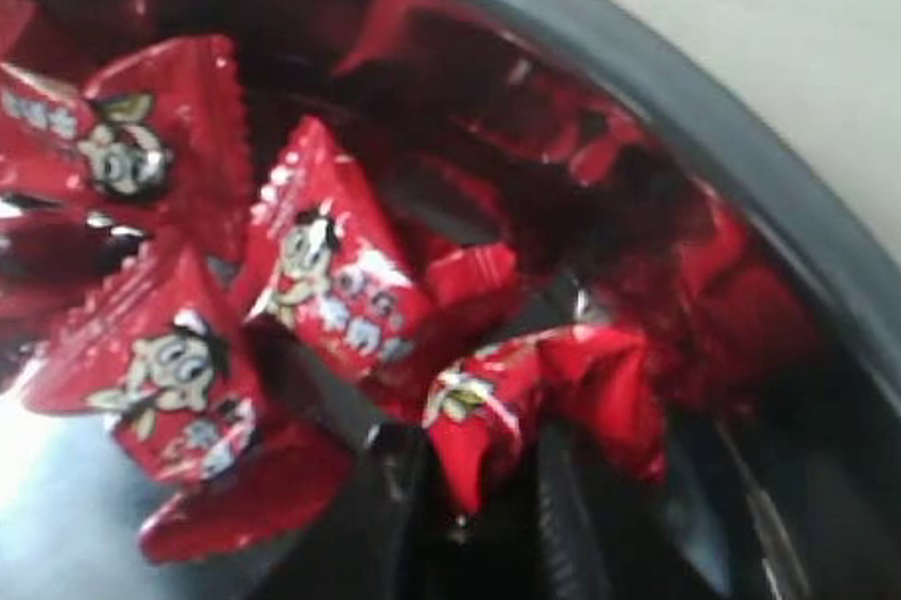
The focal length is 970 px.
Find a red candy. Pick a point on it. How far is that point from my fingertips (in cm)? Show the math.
Where the fingertips would meet: at (485, 492), depth ~ 12.0 cm
Red candy: at (583, 375), depth ~ 11.4 cm
Forward = object depth - fingertip depth = 11.4 - 12.0 = -0.6 cm
Right of the fingertips ~ 1.1 cm
Down from the fingertips ~ -1.5 cm
Total distance = sqrt(forward**2 + right**2 + down**2) = sqrt((-0.6)**2 + 1.1**2 + (-1.5)**2) = 2.0 cm
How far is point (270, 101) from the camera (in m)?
0.133
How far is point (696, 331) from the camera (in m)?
0.114
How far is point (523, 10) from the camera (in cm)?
9.7
